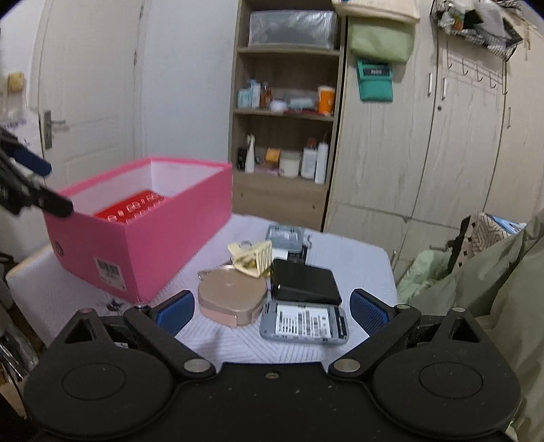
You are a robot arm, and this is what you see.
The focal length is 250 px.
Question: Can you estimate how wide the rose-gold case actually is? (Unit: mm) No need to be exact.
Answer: Probably around 79 millimetres.

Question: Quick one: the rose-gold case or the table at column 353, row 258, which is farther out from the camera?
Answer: My answer is the table.

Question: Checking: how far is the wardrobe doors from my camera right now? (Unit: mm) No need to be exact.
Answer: Around 844 millimetres.

